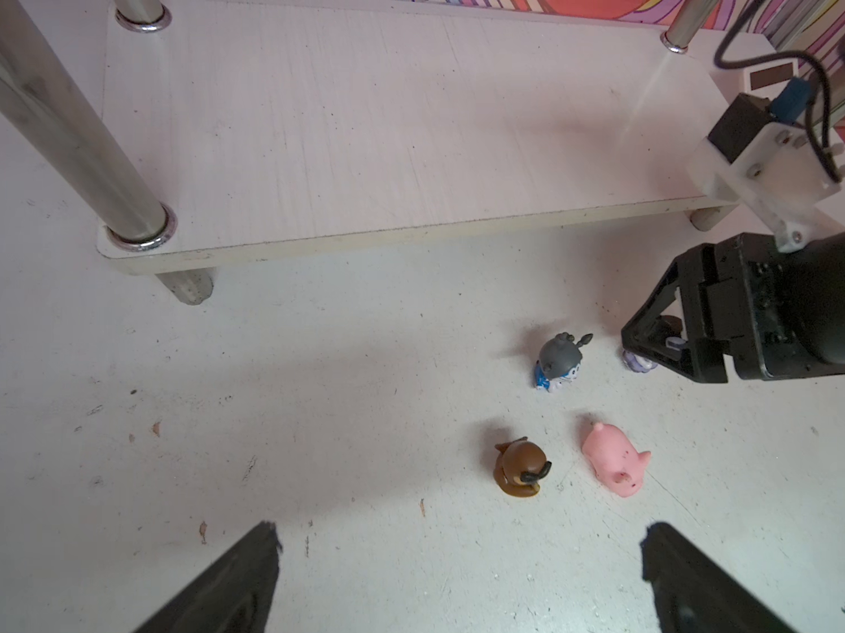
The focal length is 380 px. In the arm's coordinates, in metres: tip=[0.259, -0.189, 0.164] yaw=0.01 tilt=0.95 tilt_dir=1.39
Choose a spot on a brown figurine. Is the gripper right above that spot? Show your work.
Brown figurine: pixel (523, 466)
Going straight down, the gripper lands at: (398, 536)
Error right in the image ≈ 0.065 m
Error up in the image ≈ 0.034 m
Image right, in the arm's axes = (cos(yaw), sin(yaw)) = (cos(0.01), sin(0.01)) = (1.000, 0.010)
Image up, in the arm's axes = (-sin(yaw), cos(yaw)) = (-0.010, 1.000)
Move = error right × image right + error up × image up = 0.065 × (1.000, 0.010) + 0.034 × (-0.010, 1.000) = (0.065, 0.035) m
New position = tip + move = (0.259, -0.189) + (0.065, 0.035) = (0.324, -0.154) m
Length of the move = √(0.065² + 0.035²) = 0.074 m
Lined up (within 0.02 m)? 0.074 ≥ 0.02, so no
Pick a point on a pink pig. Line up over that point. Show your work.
Pink pig: pixel (617, 464)
Going straight down, the gripper lands at: (398, 536)
Error right in the image ≈ 0.138 m
Error up in the image ≈ 0.040 m
Image right, in the arm's axes = (cos(yaw), sin(yaw)) = (cos(0.01), sin(0.01)) = (1.000, 0.010)
Image up, in the arm's axes = (-sin(yaw), cos(yaw)) = (-0.010, 1.000)
Move = error right × image right + error up × image up = 0.138 × (1.000, 0.010) + 0.040 × (-0.010, 1.000) = (0.138, 0.041) m
New position = tip + move = (0.259, -0.189) + (0.138, 0.041) = (0.397, -0.148) m
Length of the move = √(0.138² + 0.041²) = 0.144 m
Lined up already (within 0.02 m)? 0.144 ≥ 0.02, so no
